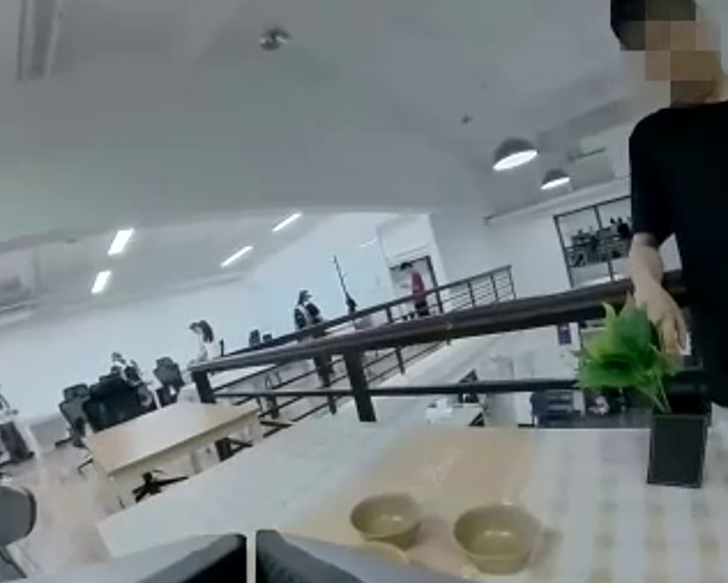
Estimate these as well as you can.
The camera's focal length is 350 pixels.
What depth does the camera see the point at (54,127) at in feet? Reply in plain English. The depth is 5.4 ft.
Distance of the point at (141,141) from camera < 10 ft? Yes
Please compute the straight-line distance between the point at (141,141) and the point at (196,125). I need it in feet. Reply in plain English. Close to 1.5 ft.
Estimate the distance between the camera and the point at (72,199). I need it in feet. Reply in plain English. About 5.8 ft.
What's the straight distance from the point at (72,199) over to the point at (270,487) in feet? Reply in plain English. That's roughly 7.5 ft.
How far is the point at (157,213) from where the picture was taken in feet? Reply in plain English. It's roughly 7.4 ft from the lens.
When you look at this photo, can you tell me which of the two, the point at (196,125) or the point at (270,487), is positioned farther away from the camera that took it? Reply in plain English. My answer is the point at (196,125).
